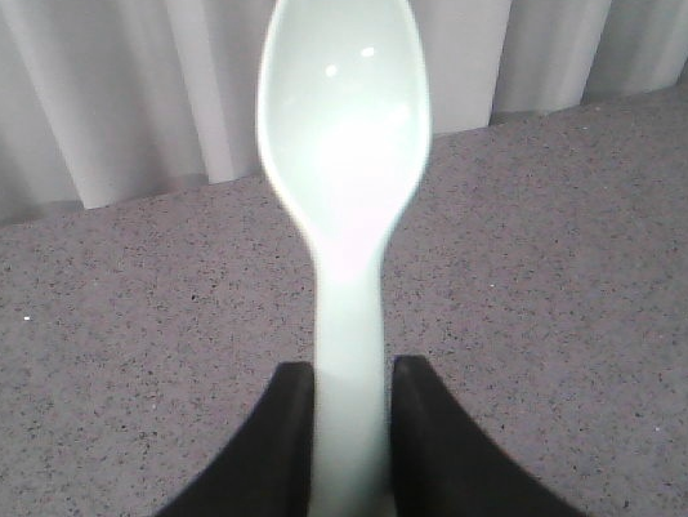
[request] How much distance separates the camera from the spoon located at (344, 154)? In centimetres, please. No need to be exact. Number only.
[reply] 16
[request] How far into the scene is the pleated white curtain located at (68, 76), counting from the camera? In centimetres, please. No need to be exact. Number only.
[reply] 54
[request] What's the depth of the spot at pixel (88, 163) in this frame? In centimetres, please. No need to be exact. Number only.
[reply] 61
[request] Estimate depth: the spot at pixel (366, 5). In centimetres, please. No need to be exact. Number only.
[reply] 18
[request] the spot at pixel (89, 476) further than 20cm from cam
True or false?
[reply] True.
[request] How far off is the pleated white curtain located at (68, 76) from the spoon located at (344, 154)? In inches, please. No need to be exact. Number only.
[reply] 18
